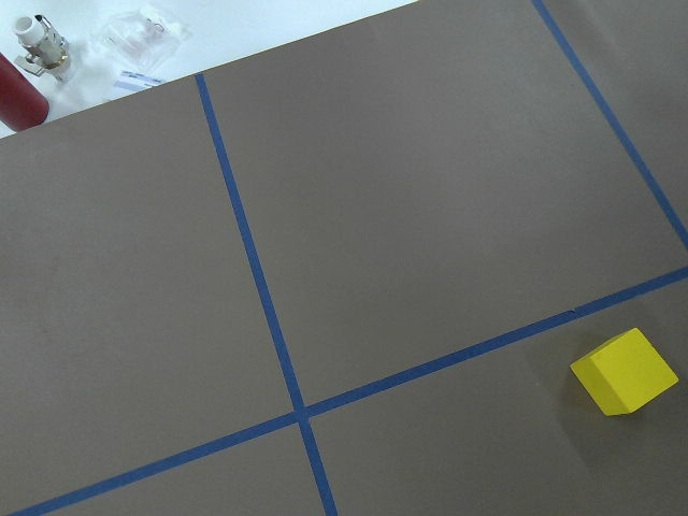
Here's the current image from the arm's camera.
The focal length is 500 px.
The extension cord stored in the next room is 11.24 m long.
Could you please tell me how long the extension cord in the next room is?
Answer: The extension cord is 11.24 m long.
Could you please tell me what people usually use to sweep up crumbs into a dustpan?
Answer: A brush or broom
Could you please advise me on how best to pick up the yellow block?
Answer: Please line the gripper up with two opposite sides of the block and close it gently.
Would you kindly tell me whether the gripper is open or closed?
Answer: I'm sorry, but I can't tell, as no gripper fingers are visible in the photo.
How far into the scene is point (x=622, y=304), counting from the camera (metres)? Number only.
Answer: 0.464
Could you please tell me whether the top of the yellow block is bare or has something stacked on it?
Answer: Bare, with nothing on it
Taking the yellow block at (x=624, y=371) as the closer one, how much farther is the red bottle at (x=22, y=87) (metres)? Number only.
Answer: 0.210
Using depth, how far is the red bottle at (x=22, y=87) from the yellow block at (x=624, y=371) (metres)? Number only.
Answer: 0.720
